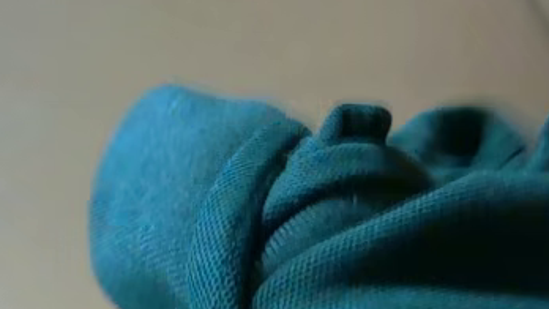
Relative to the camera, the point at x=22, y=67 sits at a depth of 0.47 m.
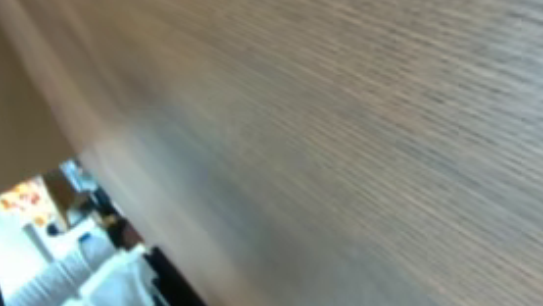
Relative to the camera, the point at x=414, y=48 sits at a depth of 0.11 m.
